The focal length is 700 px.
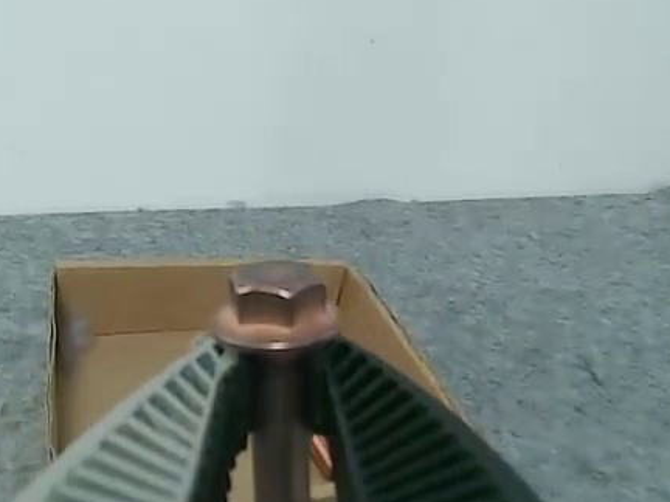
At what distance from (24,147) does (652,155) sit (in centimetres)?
62.8

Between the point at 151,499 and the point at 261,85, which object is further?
the point at 261,85

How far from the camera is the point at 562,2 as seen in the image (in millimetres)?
618

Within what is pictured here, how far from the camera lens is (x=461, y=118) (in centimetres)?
64.7

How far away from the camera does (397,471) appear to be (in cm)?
8.9

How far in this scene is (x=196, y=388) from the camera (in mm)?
104

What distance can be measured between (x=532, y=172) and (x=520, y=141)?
4.4 cm

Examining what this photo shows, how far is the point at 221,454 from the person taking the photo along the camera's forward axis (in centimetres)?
9.6

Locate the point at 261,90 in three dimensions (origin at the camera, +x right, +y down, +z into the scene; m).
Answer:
(-0.059, -0.129, 0.560)

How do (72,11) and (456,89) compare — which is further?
(456,89)

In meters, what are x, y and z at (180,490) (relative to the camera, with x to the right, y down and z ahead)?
(-0.018, 0.028, 0.083)

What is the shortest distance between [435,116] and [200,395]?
563mm

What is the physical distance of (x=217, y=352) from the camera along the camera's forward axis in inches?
4.51

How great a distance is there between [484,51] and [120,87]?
31.3 centimetres

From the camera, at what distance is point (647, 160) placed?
0.768 meters

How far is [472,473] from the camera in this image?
0.087 meters

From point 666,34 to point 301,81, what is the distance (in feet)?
1.235

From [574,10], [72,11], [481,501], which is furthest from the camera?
[574,10]

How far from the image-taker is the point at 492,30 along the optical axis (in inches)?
23.92

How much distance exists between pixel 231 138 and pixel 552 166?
13.53 inches

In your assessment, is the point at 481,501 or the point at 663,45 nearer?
the point at 481,501

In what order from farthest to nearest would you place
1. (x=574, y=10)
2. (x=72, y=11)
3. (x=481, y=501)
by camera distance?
(x=574, y=10), (x=72, y=11), (x=481, y=501)

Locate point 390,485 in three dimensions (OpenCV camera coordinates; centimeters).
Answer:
(0.7, 2.9, 8.7)
